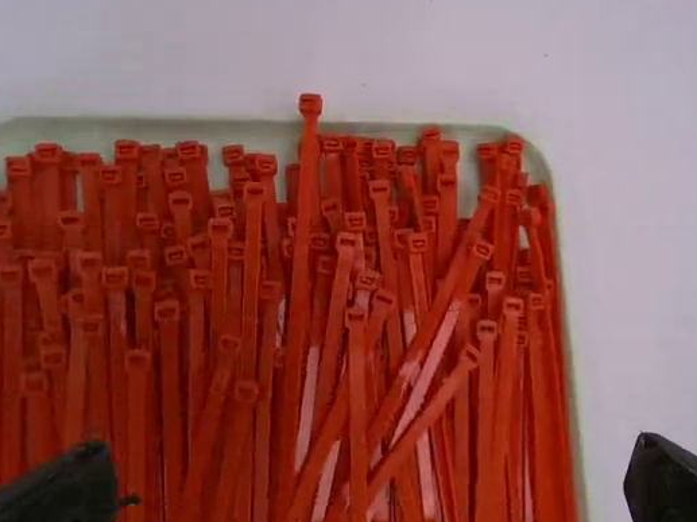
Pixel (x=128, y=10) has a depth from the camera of 242 mm.
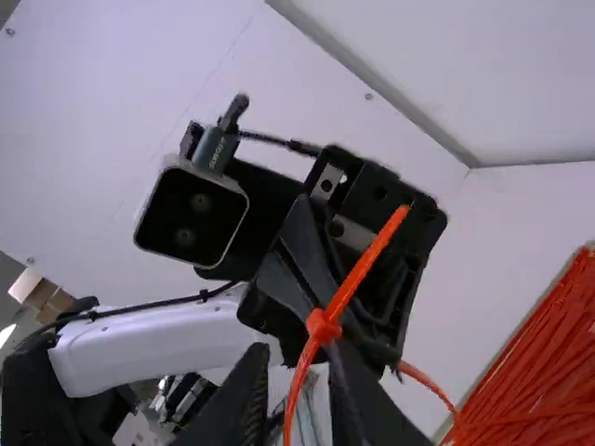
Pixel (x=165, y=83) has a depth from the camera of 772 mm.
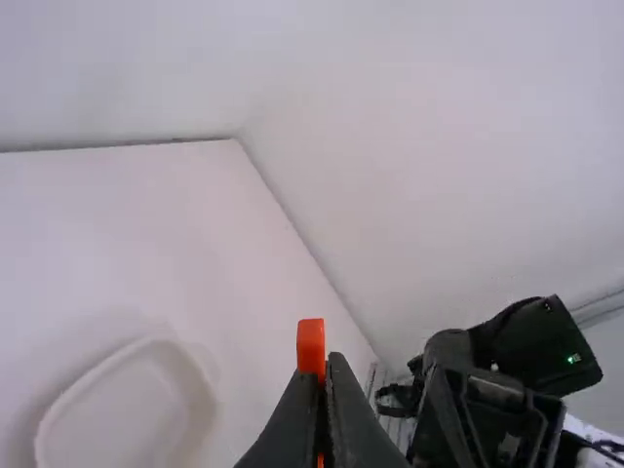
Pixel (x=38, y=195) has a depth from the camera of 452 mm.
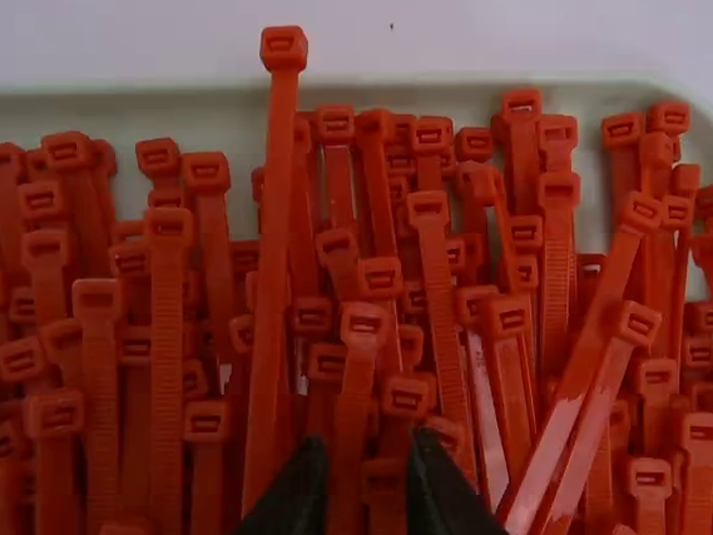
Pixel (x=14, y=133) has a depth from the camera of 116 mm.
